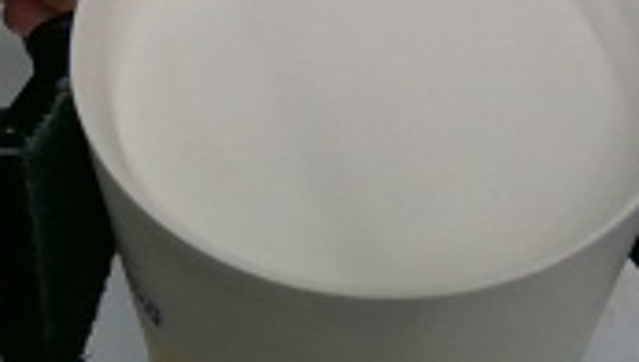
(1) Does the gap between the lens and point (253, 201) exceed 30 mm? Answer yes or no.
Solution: yes
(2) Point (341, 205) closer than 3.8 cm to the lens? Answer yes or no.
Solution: no
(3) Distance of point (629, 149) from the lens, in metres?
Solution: 0.075
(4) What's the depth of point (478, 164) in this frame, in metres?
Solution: 0.074
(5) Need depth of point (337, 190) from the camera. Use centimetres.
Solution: 7.2
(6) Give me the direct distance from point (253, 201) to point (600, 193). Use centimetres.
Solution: 3.1
